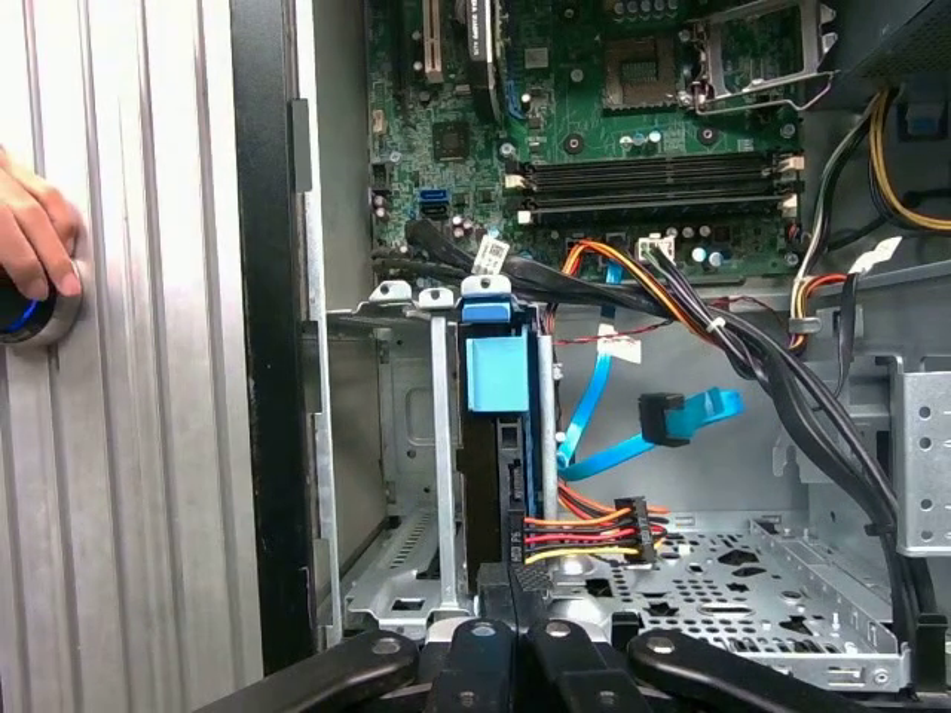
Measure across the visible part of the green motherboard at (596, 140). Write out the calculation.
Real size ≈ 24.4 cm
Opposite edges: (370, 140), (798, 140)
Apparent size = 798 - 370 = 428 px
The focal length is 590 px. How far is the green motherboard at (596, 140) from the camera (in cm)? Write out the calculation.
Distance = focal length · real size / apparent size = 590 · 24.4 / 428 = 33.6 cm
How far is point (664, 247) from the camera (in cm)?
31.1
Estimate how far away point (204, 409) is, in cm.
38.9
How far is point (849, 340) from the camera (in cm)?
26.3
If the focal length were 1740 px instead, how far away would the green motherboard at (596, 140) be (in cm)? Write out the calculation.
Distance = focal length · real size / apparent size = 1740 · 24.4 / 428 = 99.2 cm
